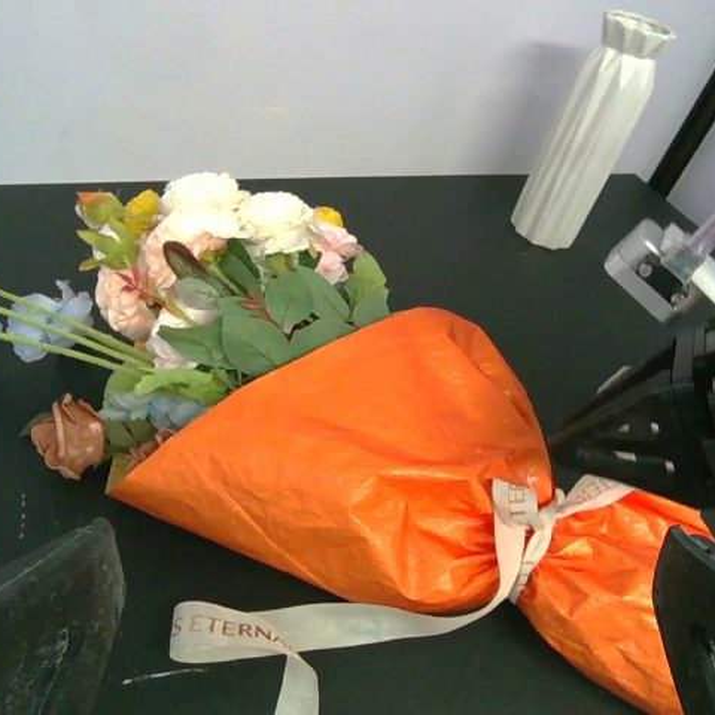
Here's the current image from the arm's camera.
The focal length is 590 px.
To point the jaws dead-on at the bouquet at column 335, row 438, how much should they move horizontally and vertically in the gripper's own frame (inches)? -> It's 1.3 inches left and 4.3 inches down in the gripper's frame.
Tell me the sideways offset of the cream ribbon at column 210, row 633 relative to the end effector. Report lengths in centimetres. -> Just about 9.8 centimetres left.
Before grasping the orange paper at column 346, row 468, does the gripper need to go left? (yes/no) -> Yes.
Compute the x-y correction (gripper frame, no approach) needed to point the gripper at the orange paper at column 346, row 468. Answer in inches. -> It's 1.0 inches left and 4.6 inches down.
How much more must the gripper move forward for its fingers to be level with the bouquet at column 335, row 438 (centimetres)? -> That'd be 20.4 centimetres.
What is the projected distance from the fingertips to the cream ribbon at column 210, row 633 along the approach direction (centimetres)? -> Roughly 14.7 centimetres.
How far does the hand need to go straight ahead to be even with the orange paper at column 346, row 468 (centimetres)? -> 18.8 centimetres.
